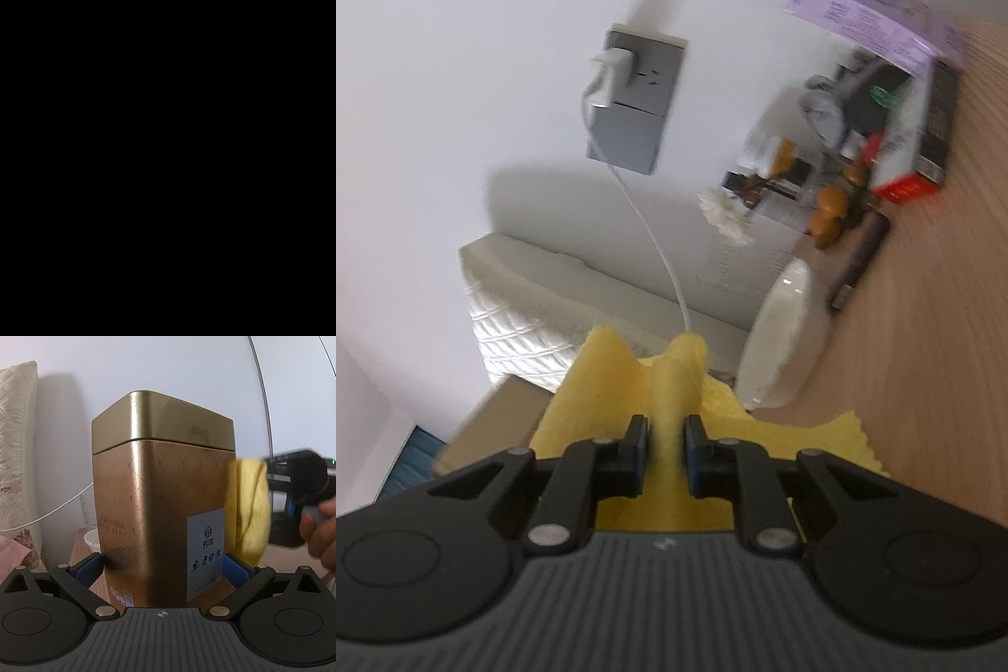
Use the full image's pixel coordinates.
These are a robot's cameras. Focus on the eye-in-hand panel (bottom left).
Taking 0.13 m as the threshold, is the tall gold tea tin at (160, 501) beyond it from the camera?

Nope.

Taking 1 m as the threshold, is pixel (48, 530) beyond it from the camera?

Nope.

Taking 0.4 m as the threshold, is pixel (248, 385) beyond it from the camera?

Yep.

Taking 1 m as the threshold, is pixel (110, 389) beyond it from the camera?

Nope.

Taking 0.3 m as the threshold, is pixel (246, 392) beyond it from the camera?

Yep.

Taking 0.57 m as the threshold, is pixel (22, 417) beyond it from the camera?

Nope.

